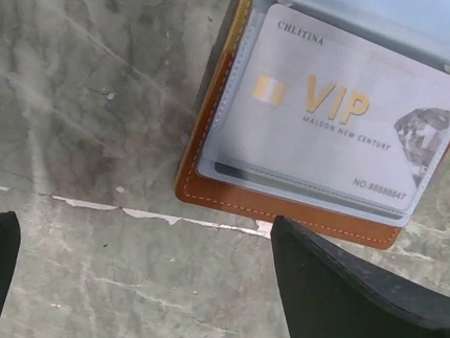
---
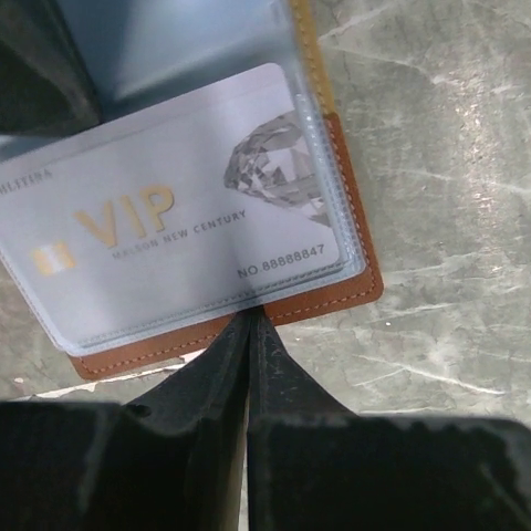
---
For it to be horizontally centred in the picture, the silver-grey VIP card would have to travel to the right.
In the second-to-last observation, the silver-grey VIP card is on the right.
